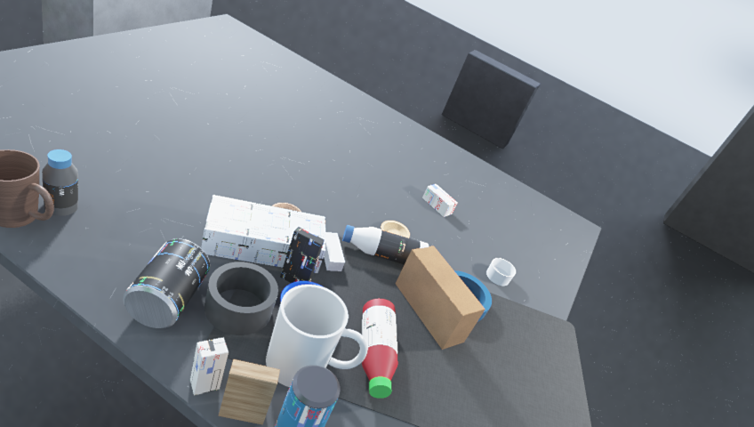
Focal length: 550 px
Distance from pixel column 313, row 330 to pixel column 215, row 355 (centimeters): 17
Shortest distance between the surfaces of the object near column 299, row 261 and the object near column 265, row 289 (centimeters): 5
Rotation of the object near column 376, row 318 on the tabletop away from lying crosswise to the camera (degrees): 89
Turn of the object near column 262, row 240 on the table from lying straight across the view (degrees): 5
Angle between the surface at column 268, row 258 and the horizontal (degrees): 90
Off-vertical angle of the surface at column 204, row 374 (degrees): 0
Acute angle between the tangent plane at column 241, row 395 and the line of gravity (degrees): 0
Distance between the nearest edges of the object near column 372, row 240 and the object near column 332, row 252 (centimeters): 1
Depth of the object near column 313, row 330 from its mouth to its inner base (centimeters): 10
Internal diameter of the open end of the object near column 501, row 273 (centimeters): 5
